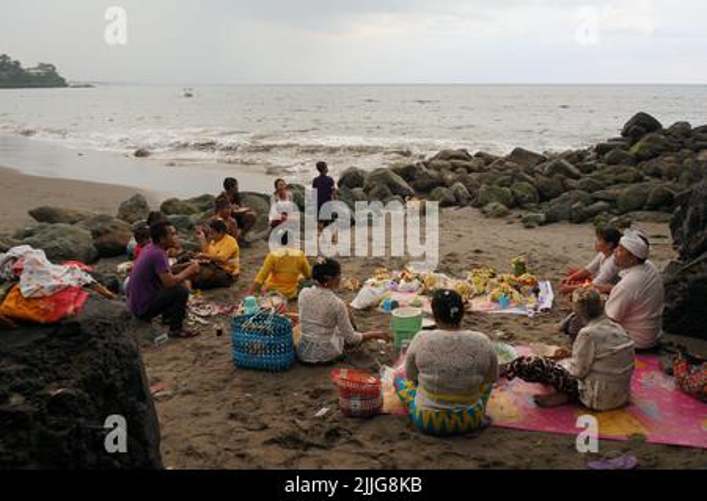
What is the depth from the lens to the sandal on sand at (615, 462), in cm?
450.0
